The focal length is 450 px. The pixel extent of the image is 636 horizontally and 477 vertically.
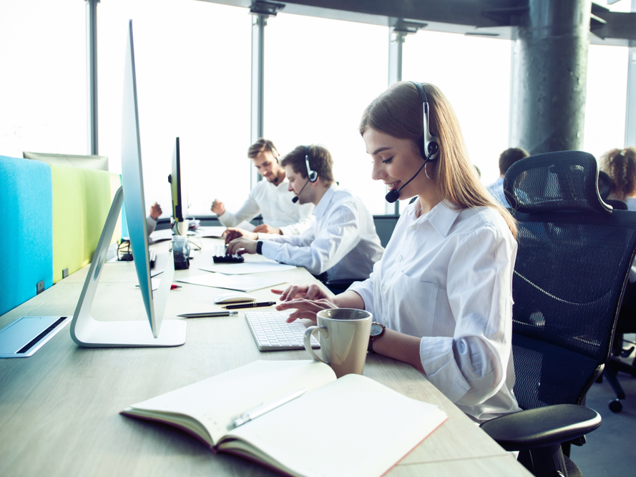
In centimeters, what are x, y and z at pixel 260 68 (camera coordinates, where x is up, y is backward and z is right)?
(168, -446, -56)

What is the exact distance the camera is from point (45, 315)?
42.8 inches

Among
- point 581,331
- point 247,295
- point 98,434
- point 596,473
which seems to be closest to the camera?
point 98,434

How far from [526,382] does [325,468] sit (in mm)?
805

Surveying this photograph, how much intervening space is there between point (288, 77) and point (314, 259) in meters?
3.12

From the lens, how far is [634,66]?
16.5 ft

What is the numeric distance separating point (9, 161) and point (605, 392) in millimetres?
2759

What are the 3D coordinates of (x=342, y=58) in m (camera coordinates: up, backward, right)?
(1.89, -4.73, 0.26)

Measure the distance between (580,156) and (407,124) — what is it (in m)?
0.44

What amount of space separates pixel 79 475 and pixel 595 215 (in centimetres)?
115

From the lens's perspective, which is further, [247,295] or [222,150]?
[222,150]

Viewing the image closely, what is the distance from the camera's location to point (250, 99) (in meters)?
4.51

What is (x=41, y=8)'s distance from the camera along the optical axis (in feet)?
12.2

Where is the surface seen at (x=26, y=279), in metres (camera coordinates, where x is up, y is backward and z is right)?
(-0.11, -1.21, -0.77)

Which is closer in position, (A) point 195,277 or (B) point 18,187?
(B) point 18,187

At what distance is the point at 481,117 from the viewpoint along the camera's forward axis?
16.5 feet

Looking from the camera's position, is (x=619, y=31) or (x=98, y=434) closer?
(x=98, y=434)

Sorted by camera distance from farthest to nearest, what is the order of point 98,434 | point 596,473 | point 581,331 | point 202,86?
point 202,86, point 596,473, point 581,331, point 98,434

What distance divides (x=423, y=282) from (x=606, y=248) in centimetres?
45

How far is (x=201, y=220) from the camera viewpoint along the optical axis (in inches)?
174

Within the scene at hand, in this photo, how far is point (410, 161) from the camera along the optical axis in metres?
1.08

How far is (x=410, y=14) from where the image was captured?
4.35 m

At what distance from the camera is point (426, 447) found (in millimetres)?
525
